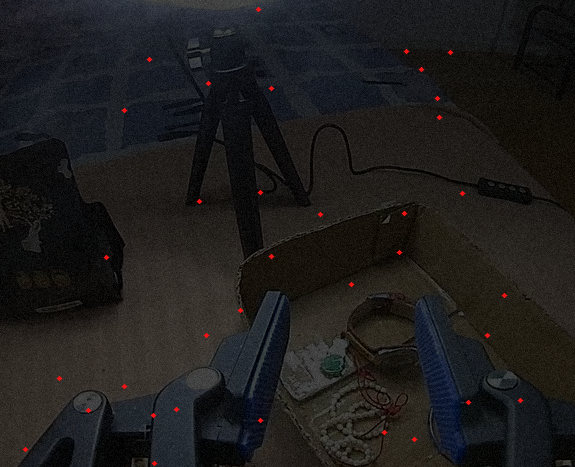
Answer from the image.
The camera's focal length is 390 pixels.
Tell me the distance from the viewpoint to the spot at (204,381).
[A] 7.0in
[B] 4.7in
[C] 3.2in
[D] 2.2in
C

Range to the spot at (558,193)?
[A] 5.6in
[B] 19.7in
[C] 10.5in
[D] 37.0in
D

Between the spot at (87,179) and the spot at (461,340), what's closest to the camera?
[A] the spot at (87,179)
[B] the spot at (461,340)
B

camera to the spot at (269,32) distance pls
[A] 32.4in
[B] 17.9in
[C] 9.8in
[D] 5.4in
A

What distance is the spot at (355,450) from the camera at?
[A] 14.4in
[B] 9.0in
B

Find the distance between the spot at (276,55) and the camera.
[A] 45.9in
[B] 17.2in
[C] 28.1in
C

